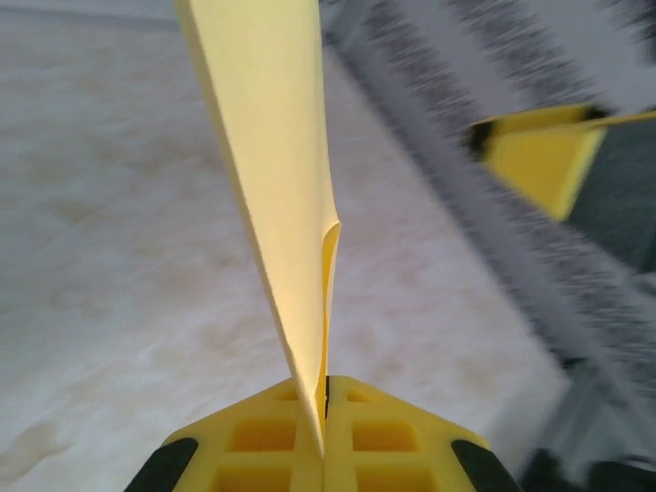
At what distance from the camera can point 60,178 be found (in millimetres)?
376

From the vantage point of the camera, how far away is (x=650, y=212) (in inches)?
5.51

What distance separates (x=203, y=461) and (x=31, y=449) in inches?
11.88

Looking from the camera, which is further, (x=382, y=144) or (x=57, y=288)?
(x=382, y=144)

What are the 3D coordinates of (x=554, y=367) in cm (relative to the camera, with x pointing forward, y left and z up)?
(59.2, -34.5, -17.5)

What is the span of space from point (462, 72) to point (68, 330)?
2.152 ft

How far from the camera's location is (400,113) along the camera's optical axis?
763 mm

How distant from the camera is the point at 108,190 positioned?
393 millimetres

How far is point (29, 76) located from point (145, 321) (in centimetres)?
29.0

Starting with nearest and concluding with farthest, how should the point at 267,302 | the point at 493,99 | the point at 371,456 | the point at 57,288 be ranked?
the point at 371,456 → the point at 57,288 → the point at 267,302 → the point at 493,99

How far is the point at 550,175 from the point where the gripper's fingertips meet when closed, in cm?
11.8

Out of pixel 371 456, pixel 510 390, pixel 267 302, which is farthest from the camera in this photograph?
pixel 510 390

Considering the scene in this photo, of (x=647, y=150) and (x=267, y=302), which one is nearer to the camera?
(x=647, y=150)

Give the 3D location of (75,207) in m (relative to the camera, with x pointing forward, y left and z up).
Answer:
(0.369, 0.227, 0.039)

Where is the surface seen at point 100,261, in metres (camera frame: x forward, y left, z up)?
(0.357, 0.196, -0.011)

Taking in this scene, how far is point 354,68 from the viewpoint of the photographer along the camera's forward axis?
0.798 metres

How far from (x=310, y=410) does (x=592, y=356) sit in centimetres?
72.2

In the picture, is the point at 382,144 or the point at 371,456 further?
the point at 382,144

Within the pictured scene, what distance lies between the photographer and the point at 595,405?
594 millimetres

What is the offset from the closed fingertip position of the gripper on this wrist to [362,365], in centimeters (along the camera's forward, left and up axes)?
(34.2, -4.4, -9.1)

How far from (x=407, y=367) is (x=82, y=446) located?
1.059ft

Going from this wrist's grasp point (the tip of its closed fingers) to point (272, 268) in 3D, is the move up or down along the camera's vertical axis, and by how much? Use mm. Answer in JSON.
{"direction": "up", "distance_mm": 32}

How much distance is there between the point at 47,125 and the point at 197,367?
282mm

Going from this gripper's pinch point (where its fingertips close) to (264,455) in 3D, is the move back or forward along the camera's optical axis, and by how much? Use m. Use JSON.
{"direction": "back", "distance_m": 0.035}

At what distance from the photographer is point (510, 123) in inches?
8.85

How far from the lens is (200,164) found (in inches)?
18.22

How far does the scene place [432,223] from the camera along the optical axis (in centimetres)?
62.1
